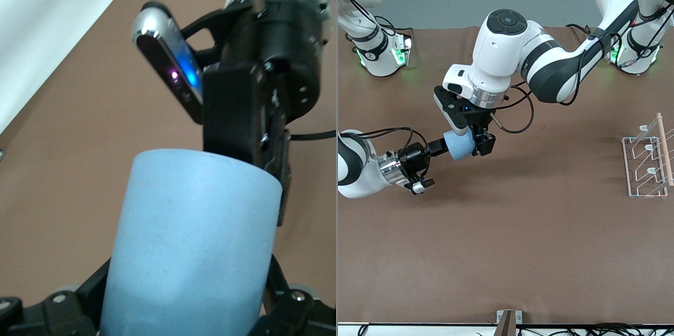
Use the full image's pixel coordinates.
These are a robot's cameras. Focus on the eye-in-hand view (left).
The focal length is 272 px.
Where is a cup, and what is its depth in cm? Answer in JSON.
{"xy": [192, 245], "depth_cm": 9.5}
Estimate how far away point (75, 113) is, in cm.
53.5
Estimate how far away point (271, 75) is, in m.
0.168
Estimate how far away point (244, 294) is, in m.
0.101
